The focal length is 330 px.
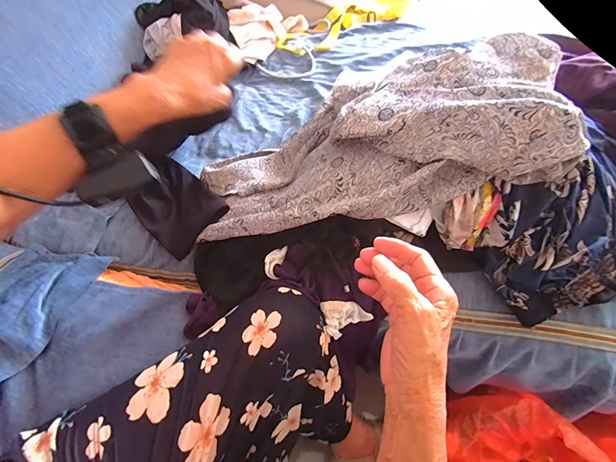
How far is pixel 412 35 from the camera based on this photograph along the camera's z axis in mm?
865

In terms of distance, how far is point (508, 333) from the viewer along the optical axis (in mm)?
447

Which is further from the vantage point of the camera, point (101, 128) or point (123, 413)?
point (123, 413)

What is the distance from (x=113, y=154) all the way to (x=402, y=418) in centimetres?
34.6

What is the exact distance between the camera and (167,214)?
21.05 inches

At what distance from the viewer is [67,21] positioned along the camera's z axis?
64.3 cm

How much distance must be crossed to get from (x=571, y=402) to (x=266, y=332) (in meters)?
0.46

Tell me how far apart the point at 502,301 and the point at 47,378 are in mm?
594

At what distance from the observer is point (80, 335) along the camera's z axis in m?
0.42

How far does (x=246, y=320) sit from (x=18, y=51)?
2.001 feet

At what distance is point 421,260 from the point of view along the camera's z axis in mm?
295

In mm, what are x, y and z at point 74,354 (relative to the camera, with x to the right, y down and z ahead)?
(-291, 153, 412)

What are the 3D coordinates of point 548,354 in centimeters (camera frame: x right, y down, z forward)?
(32.4, 16.6, 44.7)

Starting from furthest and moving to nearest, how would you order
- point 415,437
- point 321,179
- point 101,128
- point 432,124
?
point 321,179, point 432,124, point 101,128, point 415,437

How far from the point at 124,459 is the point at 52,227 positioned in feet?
1.25

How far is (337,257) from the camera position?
0.42 meters

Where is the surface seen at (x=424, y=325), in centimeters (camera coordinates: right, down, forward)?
(8.7, 7.1, 24.8)

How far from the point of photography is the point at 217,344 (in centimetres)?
36.7

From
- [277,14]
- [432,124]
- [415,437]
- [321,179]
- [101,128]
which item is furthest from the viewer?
[277,14]

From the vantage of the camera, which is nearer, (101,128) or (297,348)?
(101,128)

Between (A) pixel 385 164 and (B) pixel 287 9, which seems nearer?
(A) pixel 385 164

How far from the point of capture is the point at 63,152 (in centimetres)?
29.8

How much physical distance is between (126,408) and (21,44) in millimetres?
627
